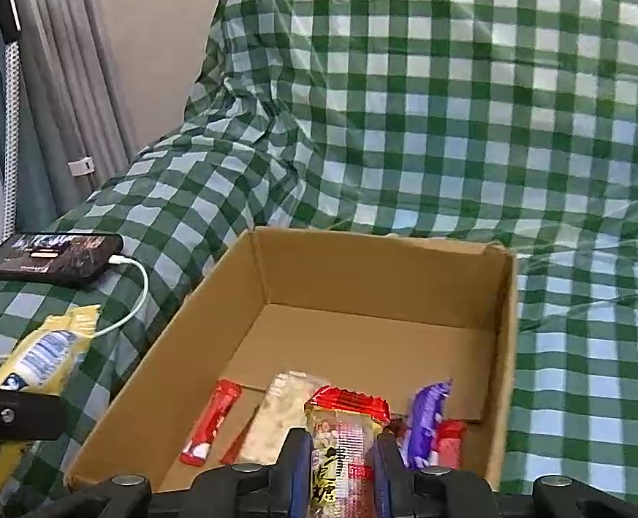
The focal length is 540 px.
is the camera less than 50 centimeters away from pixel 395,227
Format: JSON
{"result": false}
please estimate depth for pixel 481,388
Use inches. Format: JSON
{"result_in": 18.6}
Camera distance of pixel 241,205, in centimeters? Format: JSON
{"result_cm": 69.6}
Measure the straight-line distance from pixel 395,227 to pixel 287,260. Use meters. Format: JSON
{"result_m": 0.246}
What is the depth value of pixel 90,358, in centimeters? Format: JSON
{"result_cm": 44.7}
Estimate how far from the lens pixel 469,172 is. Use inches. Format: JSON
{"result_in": 29.3}
